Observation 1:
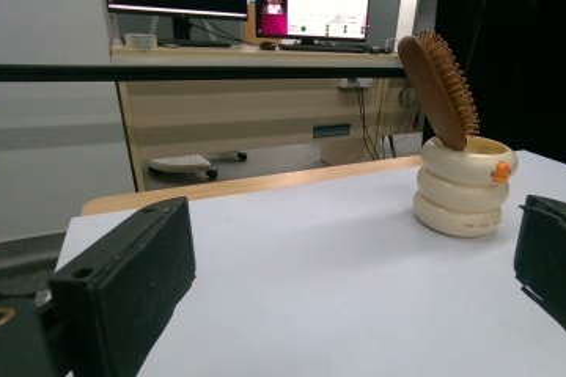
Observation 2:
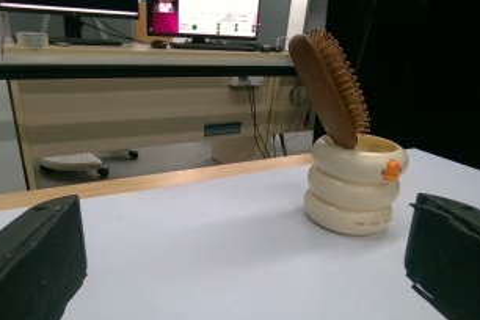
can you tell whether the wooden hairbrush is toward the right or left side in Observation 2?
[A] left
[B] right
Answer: [B] right
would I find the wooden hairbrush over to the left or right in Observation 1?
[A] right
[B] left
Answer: [A] right
